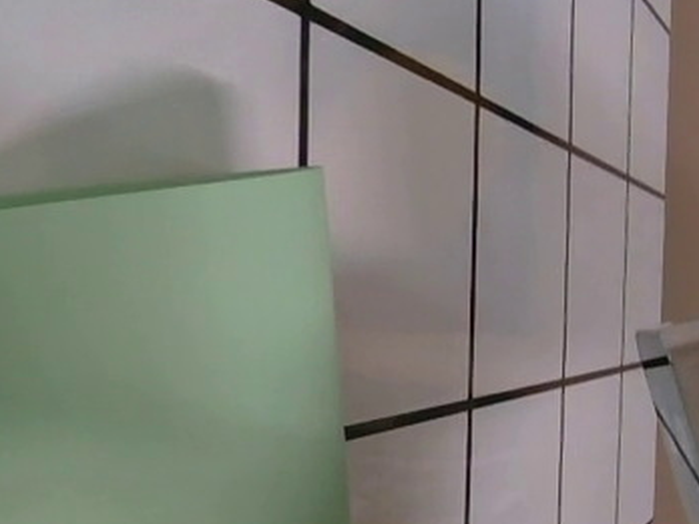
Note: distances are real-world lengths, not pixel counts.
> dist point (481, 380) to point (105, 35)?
A straight line from point (481, 380) to point (105, 35) would be 7.2 in long.
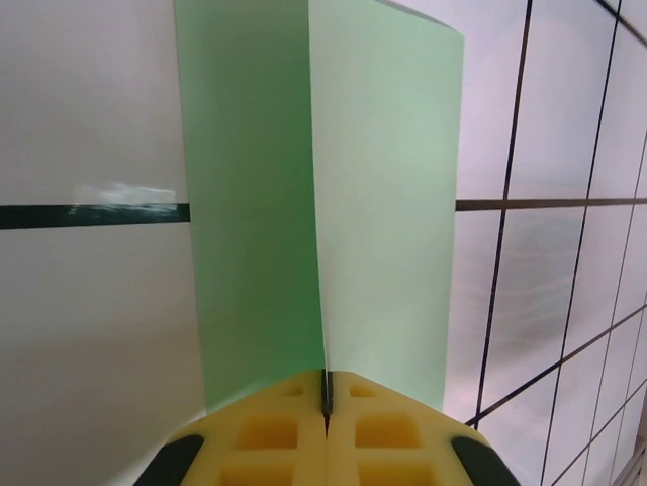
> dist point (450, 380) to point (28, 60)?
A straight line from point (450, 380) to point (28, 60) would be 6.6 in long.
